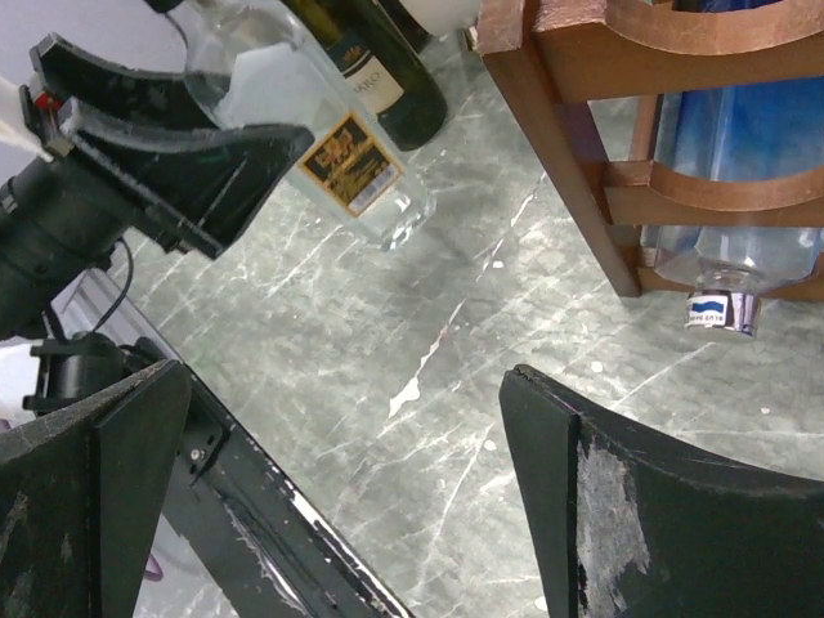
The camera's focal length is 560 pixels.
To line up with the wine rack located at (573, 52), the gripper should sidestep right.
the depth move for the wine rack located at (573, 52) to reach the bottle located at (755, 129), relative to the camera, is farther
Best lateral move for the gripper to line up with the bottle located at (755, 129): right.
